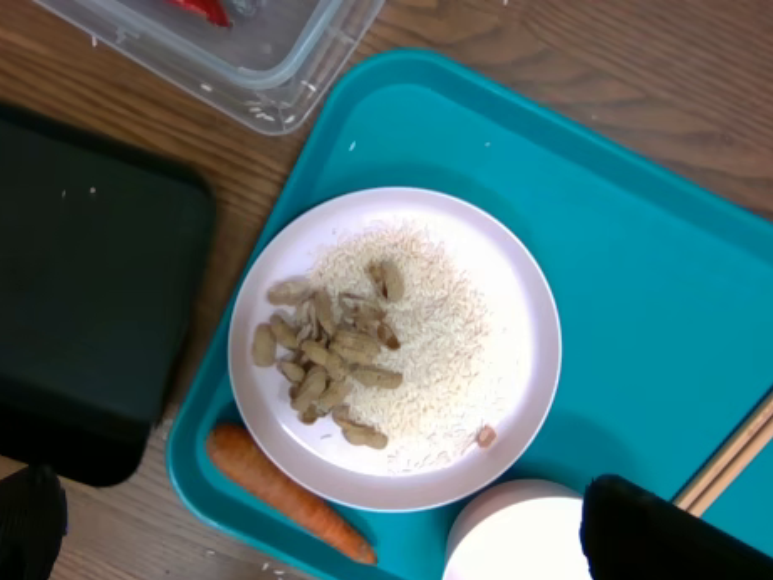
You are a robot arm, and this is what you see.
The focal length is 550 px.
After a vertical flip (top swapped with bottom), which half of the image would the part of the teal tray at pixel <698, 295> be in, left or right?
a) left
b) right
-> b
If the camera pans left, does the carrot at pixel <235, 455> leave the frame later or earlier than whatever is at the centre right now?
a) later
b) earlier
-> a
